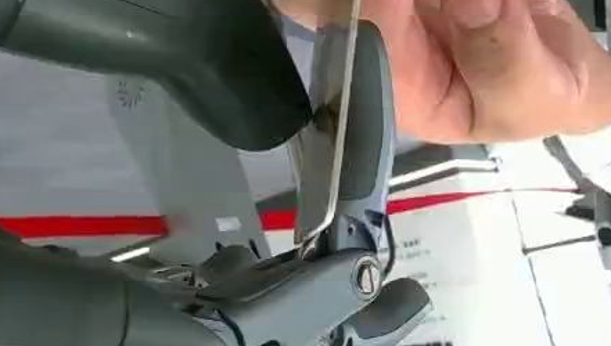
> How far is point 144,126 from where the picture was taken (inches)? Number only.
52.6
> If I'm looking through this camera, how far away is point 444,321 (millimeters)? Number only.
4707
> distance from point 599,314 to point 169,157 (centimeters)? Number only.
422.2
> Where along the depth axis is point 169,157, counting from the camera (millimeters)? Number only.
1272
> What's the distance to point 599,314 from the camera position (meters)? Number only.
4.504
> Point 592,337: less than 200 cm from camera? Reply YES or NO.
NO
